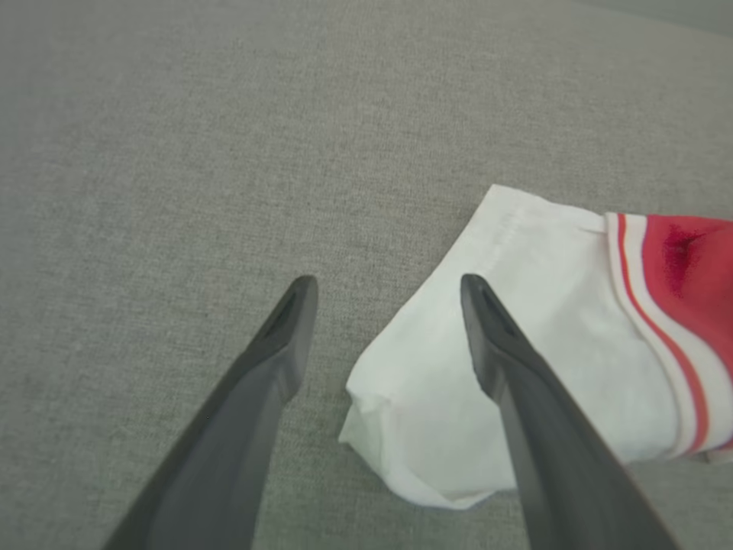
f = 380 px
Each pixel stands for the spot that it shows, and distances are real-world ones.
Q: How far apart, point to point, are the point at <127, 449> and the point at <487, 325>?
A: about 4.8 inches
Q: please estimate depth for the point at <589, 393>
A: about 4.5 inches
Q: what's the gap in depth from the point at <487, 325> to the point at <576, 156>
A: about 3.9 inches
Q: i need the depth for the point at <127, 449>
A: about 4.9 inches
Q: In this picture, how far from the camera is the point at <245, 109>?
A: about 7.3 inches
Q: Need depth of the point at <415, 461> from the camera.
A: about 4.6 inches
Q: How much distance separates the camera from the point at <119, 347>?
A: about 5.3 inches
